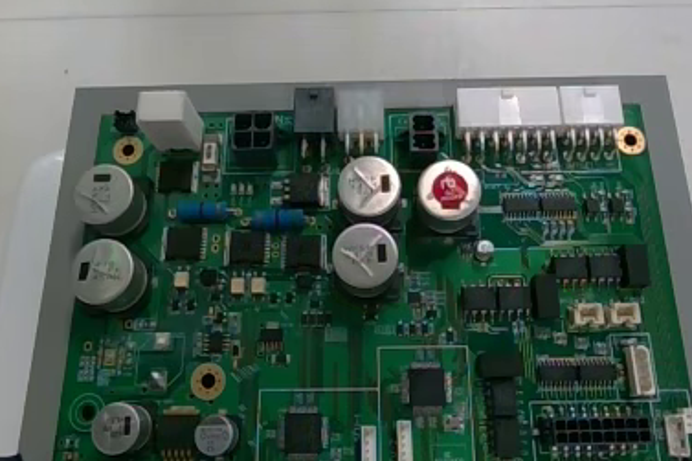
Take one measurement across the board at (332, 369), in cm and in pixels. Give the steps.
Physical size ≈ 17.3 cm
Endpoints: (64, 372), (685, 367)
Size in the image = √((685 - 64)² + (372 - 367)²) = 621 px
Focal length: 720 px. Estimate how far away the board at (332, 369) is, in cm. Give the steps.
Depth = focal length × physical size / size in the image = 720 × 17.3 / 621 = 20.1 cm
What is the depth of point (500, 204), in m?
0.22
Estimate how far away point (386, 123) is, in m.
0.23
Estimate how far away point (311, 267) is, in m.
0.21
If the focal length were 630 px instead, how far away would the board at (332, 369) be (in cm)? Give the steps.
Depth = focal length × physical size / size in the image = 630 × 17.3 / 621 = 17.6 cm
